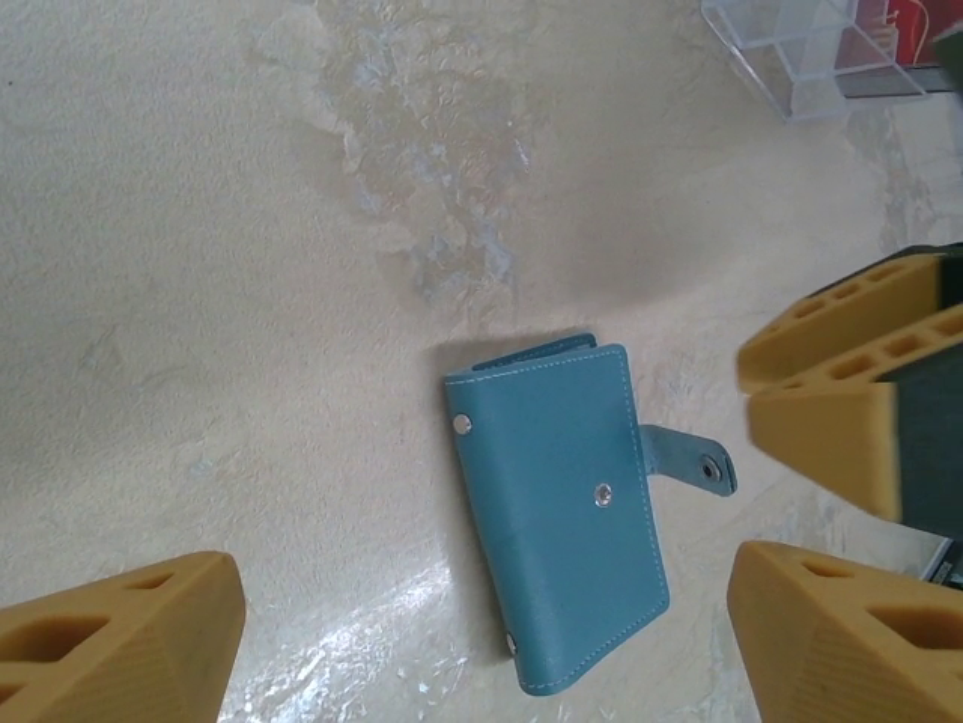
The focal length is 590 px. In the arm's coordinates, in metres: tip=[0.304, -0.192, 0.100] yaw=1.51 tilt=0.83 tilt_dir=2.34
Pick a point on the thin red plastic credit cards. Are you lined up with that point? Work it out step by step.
Thin red plastic credit cards: pixel (888, 38)
Spot straight below the gripper: (297, 511)
Gap right in the picture ≈ 0.279 m
Gap up in the picture ≈ 0.225 m
Picture right, in the arm's axes = (cos(yaw), sin(yaw)) = (cos(1.51), sin(1.51)) = (0.061, 0.998)
Picture up, in the arm's axes = (-sin(yaw), cos(yaw)) = (-0.998, 0.061)
Move = gap right × picture right + gap up × picture up = 0.279 × (0.061, 0.998) + 0.225 × (-0.998, 0.061) = (-0.208, 0.292) m
Target = tip + move = (0.304, -0.192) + (-0.208, 0.292) = (0.096, 0.100) m
Distance to move = √((-0.208)² + 0.292²) = 0.359 m
Lined up (within 0.02 m)? 0.359 ≥ 0.02, so no
